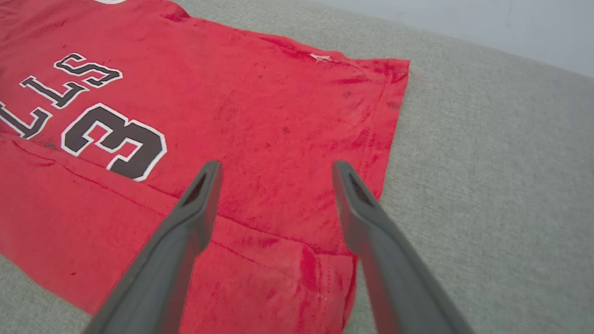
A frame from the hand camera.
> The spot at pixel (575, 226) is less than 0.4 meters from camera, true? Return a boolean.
true
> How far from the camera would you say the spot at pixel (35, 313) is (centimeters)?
14.3 centimeters
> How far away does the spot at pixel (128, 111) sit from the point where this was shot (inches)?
8.1 inches
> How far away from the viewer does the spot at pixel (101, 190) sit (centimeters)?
17.3 centimeters
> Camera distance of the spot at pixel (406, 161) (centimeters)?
20.5 centimeters
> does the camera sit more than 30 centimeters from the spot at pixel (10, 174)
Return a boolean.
false
